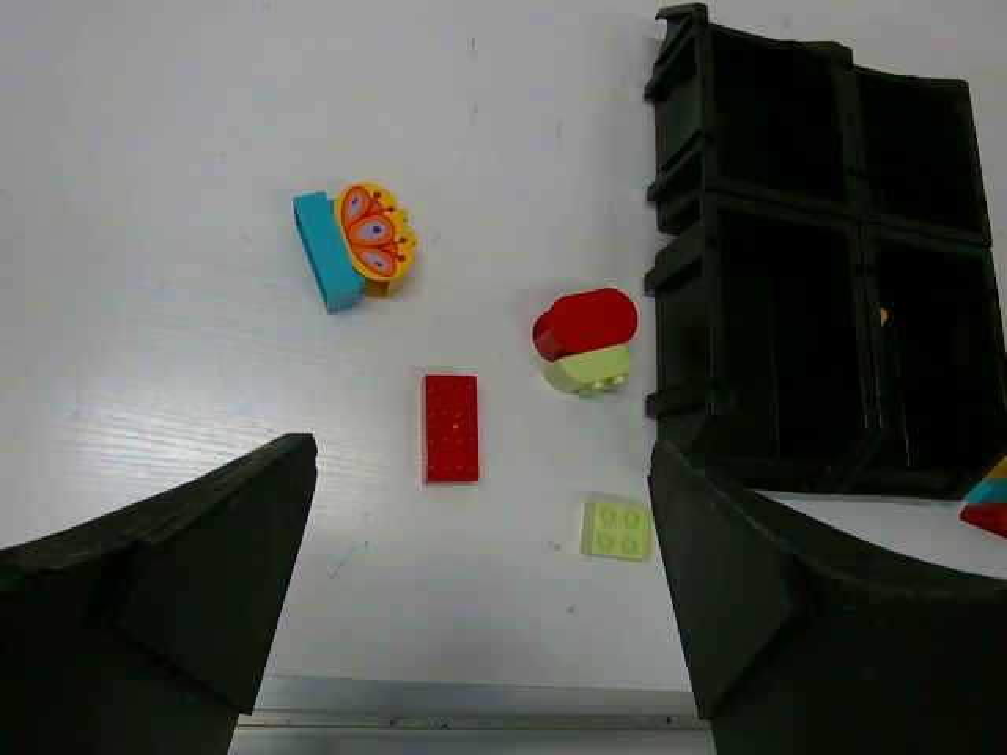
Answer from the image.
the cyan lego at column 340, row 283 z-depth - 35.2 cm
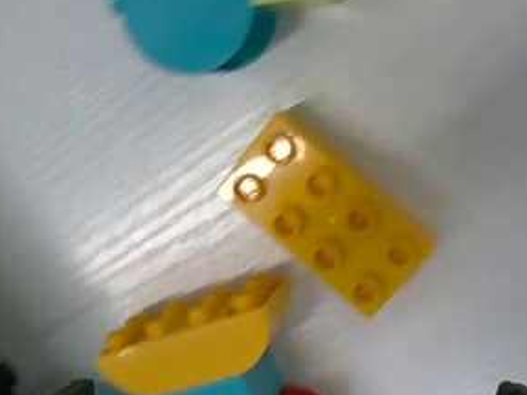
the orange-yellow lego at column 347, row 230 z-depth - 22.1 cm
